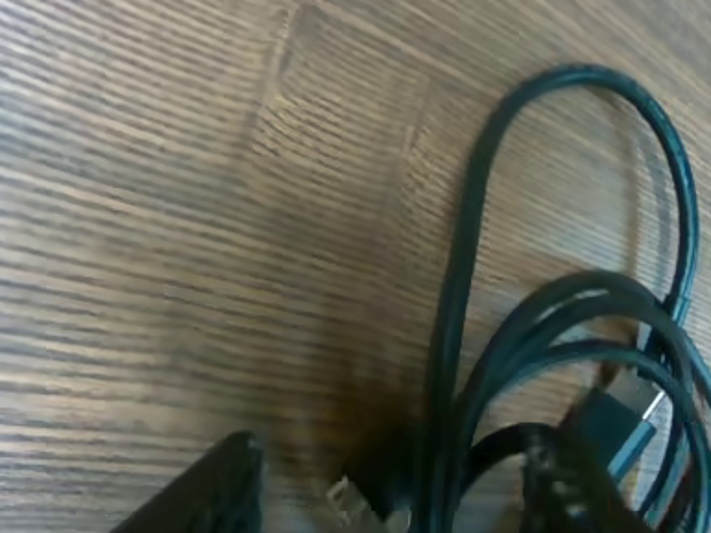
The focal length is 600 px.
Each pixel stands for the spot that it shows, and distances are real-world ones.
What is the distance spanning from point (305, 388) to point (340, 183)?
4.7 cm

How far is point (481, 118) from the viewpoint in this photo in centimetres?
15.3

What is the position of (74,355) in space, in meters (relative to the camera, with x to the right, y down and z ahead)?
(-0.051, 0.016, 0.113)

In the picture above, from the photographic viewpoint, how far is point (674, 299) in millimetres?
193

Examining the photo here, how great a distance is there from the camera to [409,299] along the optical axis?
0.15 meters

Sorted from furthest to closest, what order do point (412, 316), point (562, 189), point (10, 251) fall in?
point (562, 189) → point (412, 316) → point (10, 251)

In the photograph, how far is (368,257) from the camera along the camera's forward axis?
14.1 centimetres

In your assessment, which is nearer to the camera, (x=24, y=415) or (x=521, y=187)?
(x=24, y=415)

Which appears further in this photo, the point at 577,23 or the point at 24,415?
the point at 577,23

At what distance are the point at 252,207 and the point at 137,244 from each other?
23mm

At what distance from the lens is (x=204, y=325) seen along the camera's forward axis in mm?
124

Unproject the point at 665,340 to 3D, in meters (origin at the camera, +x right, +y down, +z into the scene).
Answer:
(0.097, 0.023, 0.181)

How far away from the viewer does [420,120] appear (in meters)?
0.14

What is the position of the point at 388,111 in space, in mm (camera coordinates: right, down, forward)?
(8, -36, 140)

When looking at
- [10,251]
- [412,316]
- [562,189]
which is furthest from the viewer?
[562,189]

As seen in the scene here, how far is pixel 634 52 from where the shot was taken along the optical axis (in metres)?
0.18

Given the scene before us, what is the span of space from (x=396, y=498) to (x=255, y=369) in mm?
46

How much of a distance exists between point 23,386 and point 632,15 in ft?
0.62

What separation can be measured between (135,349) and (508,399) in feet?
0.32

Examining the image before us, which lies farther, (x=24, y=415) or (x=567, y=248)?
(x=567, y=248)

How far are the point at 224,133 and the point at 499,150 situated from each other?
0.242 feet

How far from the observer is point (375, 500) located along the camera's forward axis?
0.457 ft

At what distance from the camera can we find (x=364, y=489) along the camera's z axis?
139mm
